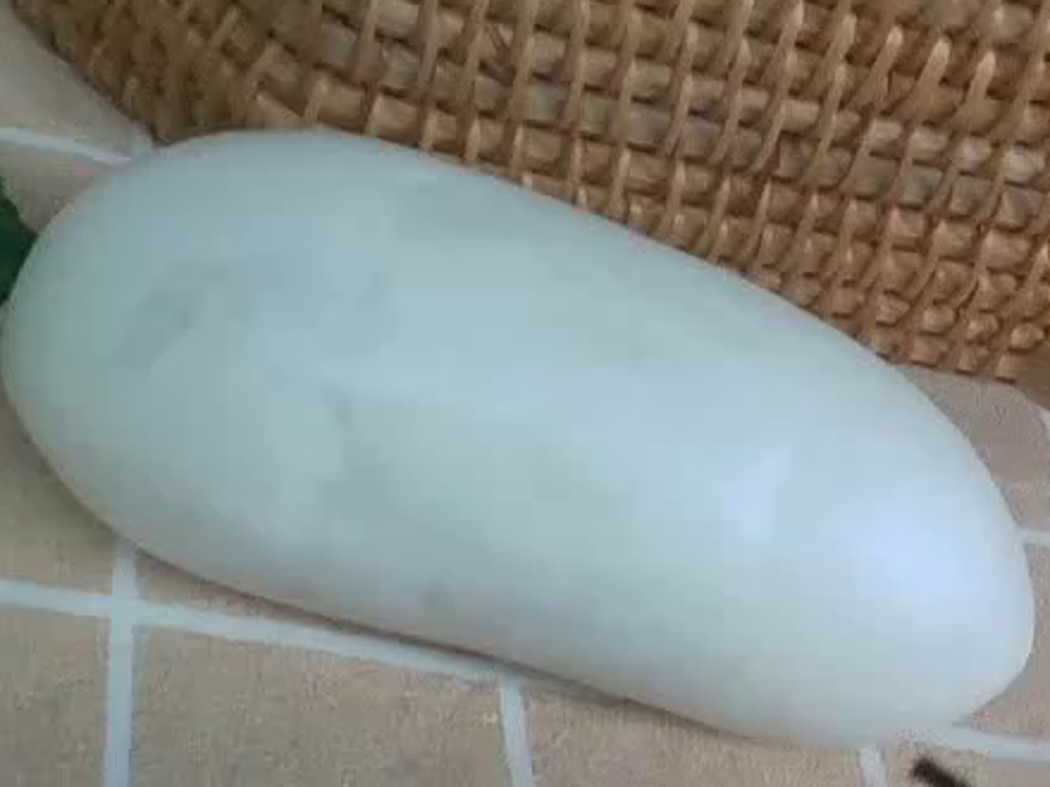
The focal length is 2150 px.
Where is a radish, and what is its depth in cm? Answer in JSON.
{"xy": [507, 435], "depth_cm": 22.3}
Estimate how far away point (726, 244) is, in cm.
31.1
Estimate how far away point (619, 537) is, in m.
0.227
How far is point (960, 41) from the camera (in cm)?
28.7
